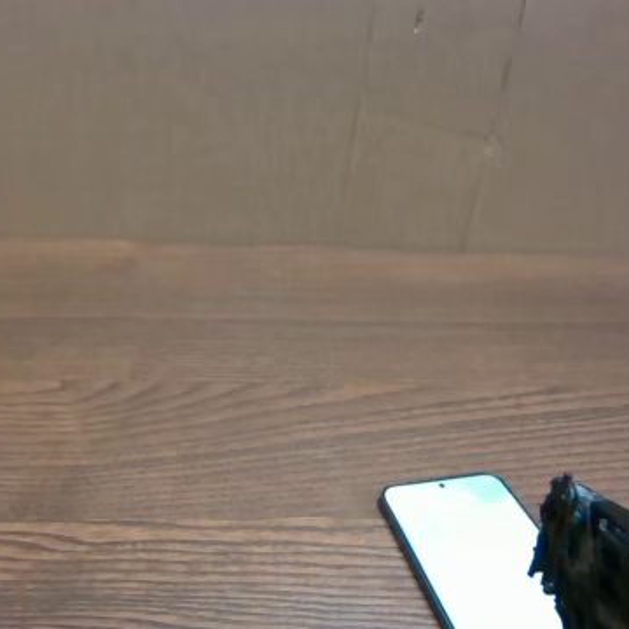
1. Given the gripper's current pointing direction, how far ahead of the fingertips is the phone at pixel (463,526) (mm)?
149
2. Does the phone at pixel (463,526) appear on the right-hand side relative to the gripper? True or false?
True
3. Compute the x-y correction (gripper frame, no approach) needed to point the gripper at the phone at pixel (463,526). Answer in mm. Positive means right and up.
(122, -160)
